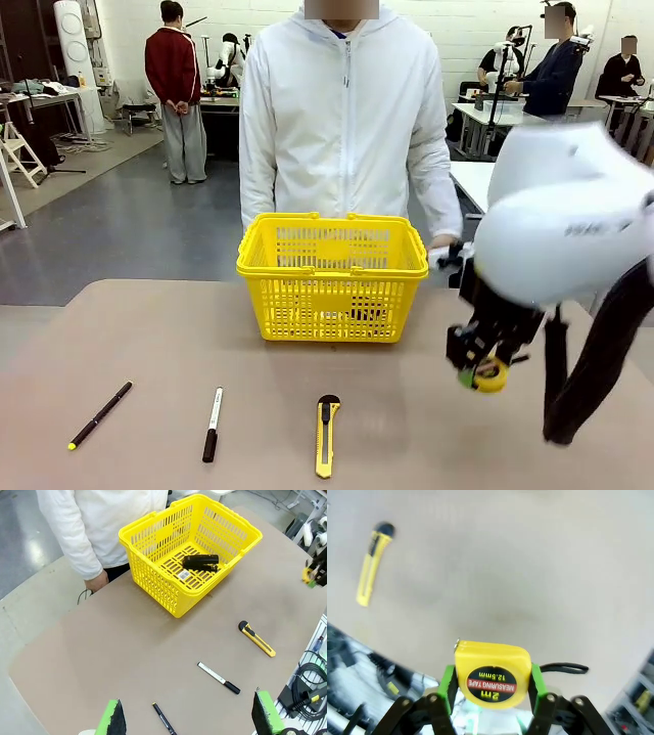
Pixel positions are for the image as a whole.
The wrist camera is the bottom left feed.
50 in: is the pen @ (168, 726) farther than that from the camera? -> nope
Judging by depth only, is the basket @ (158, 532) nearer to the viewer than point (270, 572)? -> yep
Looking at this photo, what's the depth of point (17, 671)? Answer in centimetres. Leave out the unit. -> 54
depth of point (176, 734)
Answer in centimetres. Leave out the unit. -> 51
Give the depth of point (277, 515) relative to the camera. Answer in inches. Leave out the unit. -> 106
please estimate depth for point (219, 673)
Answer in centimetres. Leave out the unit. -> 61
